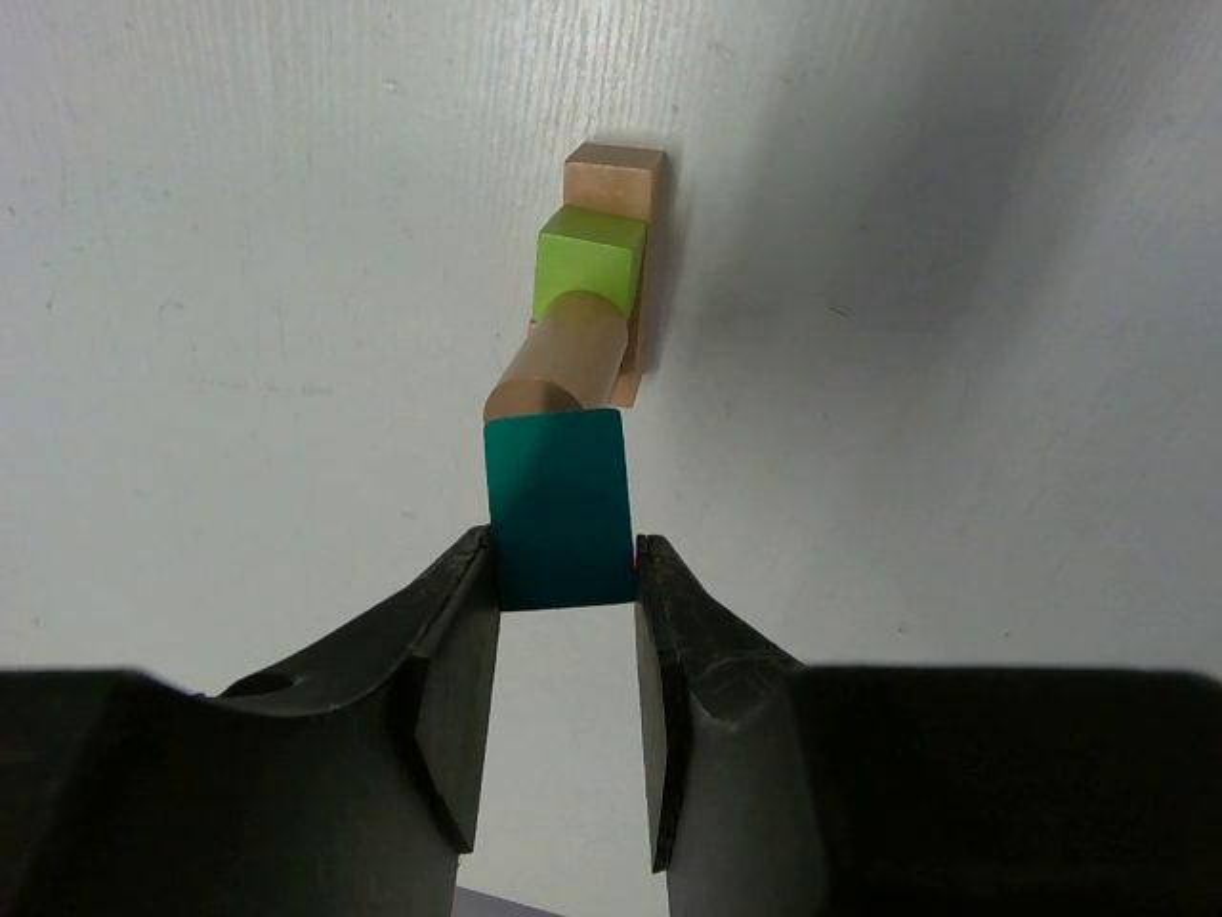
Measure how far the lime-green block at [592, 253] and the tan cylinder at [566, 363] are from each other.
Around 0.041 m, point to point.
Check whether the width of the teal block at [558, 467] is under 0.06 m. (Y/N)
Y
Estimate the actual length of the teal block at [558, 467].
My estimate is 0.036 m.
